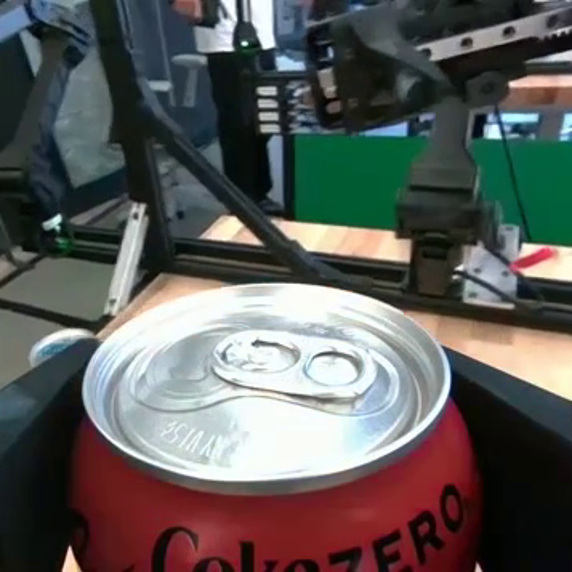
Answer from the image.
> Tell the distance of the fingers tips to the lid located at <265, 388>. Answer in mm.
The lid located at <265, 388> is 32 millimetres away.
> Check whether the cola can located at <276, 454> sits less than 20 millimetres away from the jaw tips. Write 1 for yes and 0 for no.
0
